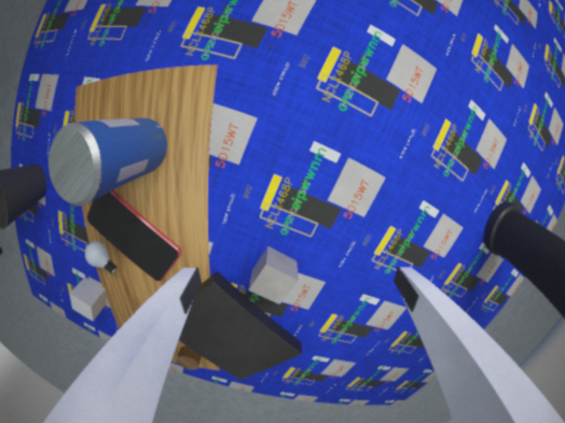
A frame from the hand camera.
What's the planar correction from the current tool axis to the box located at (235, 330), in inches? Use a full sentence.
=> The in-plane displacement between the gripper axis and the box located at (235, 330) amounts to 3in left and 8in down.
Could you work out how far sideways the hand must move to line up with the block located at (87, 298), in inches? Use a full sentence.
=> Relative to the jaws, the side-to-side position of the block located at (87, 298) is 13in left.
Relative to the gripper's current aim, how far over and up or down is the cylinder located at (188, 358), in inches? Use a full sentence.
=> Before approaching the cylinder located at (188, 358), the arm must first move 7in left and 11in down.
